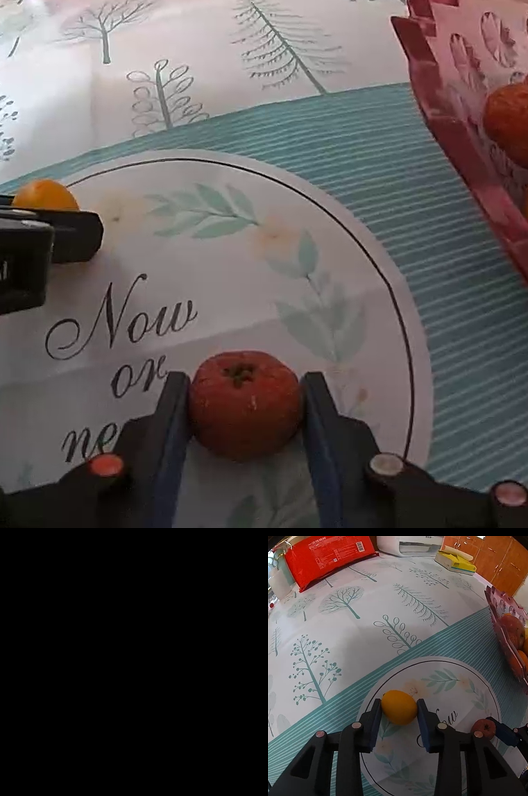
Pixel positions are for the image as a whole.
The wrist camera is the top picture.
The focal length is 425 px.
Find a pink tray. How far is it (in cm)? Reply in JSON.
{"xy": [466, 25], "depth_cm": 14.3}
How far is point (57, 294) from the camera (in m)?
0.16
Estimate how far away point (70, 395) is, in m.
0.14
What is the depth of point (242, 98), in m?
0.21
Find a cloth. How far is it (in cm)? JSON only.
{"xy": [312, 122], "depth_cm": 19.1}
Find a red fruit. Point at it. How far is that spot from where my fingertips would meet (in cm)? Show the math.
Where the fingertips would meet: pixel (248, 390), depth ≈ 12.9 cm
Red fruit: pixel (247, 406), depth ≈ 10.2 cm
Ahead = object depth - fingertip depth = 10.2 - 12.9 = -2.7 cm
Right of the fingertips ≈ -0.1 cm
Down from the fingertips ≈ -0.4 cm
Total distance = sqrt(ahead^2 + right^2 + down^2) = sqrt((-2.7)^2 + (-0.1)^2 + (-0.4)^2) = 2.7 cm
